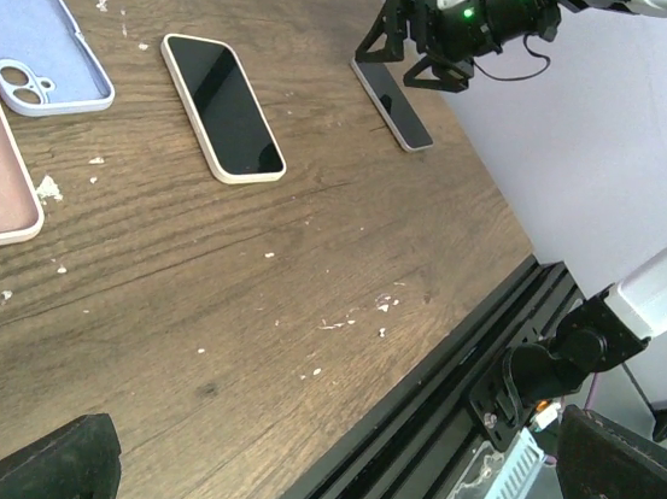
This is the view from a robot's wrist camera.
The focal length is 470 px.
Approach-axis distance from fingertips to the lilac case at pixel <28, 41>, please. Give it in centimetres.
30.4 cm
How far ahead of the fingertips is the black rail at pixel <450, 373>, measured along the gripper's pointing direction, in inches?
12.9 in
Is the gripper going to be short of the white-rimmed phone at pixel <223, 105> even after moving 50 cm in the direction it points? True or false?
false
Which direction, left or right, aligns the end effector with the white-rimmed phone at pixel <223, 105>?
left
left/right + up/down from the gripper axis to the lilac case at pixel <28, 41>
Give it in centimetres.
22.2 cm left, 7.8 cm up
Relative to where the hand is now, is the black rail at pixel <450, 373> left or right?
right
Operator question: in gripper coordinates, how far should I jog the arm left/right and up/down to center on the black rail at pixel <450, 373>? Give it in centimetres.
12.0 cm right, 23.3 cm down
